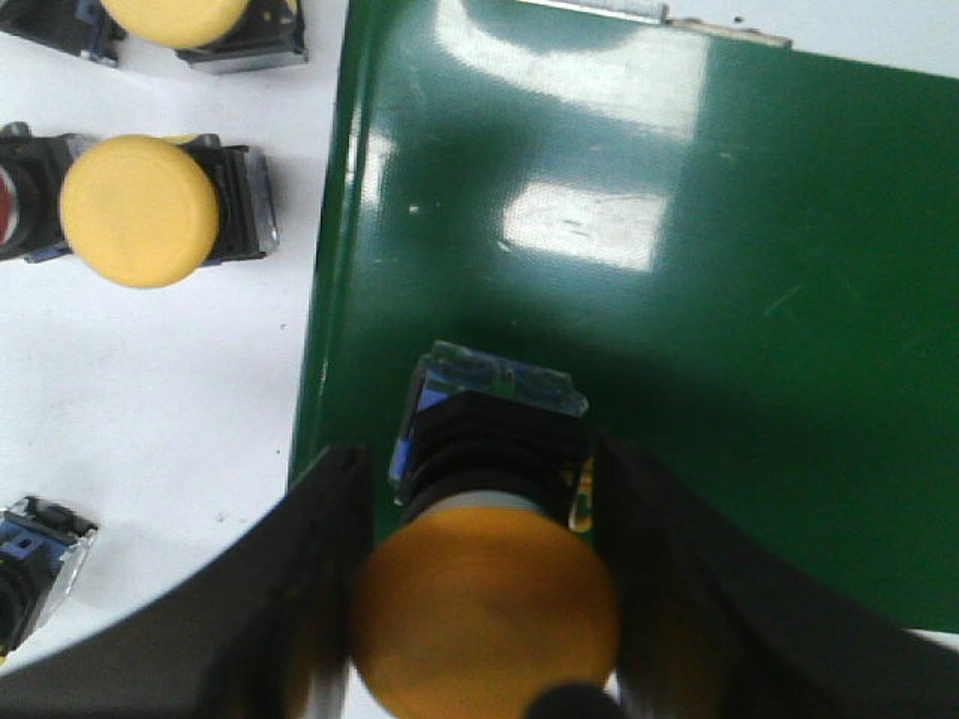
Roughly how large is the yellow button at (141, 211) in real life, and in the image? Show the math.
Real span ≈ 3.8 cm
Edges: (60, 211), (218, 211)
Span in the image = 218 - 60 = 158 px
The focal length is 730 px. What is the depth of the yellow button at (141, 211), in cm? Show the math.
Distance = focal length · real span / span in the image = 730 · 3.8 / 158 = 17.6 cm
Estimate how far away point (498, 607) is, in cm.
9.7
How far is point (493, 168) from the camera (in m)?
0.188
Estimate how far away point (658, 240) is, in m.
0.192
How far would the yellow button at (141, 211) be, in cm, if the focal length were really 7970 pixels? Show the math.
Distance = focal length · real span / span in the image = 7970 · 3.8 / 158 = 191.7 cm
